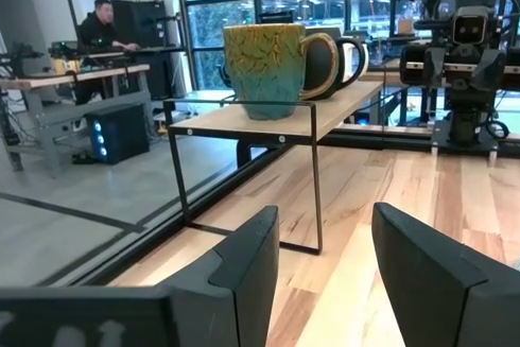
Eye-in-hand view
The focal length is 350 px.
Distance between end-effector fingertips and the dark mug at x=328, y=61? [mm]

324 mm from the fingertips.

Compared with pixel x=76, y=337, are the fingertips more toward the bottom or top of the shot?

The fingertips are closer to the top edge than pixel x=76, y=337.

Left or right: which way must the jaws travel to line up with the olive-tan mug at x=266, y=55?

I'd say left.

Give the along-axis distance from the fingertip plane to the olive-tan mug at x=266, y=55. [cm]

Looks like 30.9 cm.

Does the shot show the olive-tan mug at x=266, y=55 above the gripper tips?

Yes.

